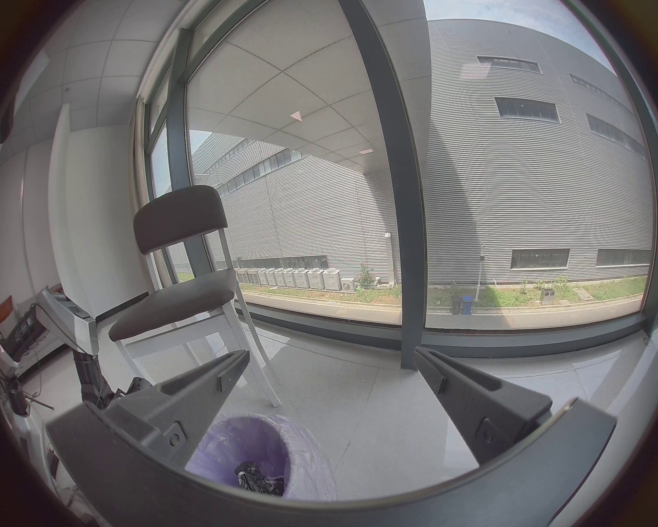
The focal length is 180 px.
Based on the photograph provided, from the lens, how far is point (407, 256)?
17.04 inches

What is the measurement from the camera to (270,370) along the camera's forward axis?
0.653 m

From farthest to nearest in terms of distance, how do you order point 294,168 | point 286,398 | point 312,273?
point 312,273 > point 294,168 > point 286,398

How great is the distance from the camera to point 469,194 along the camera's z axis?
0.416 metres

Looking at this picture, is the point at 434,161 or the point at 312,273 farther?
the point at 312,273

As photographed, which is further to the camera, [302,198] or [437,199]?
[302,198]

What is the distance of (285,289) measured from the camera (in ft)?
3.083

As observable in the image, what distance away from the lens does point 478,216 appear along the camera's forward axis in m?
0.422

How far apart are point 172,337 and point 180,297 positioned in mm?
105

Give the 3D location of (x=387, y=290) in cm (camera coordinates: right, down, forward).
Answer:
(22.7, 10.1, 65.9)

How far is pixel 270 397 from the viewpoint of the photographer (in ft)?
1.548

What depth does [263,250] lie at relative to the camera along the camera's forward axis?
92.2 cm

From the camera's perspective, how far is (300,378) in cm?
59.9

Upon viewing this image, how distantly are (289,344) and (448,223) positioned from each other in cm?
82.7

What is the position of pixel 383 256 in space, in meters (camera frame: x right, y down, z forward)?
(0.199, -0.026, 0.625)

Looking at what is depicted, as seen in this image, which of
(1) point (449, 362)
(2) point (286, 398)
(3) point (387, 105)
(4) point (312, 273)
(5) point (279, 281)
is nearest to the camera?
(1) point (449, 362)

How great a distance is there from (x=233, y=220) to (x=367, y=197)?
80.0cm

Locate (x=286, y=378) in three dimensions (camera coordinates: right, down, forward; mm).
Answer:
(-162, 443, 609)

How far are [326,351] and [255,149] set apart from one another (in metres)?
0.989

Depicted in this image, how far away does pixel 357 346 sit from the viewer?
0.712m

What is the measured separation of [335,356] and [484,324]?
593mm

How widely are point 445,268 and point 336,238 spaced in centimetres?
41.2

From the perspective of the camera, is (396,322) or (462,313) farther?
(396,322)
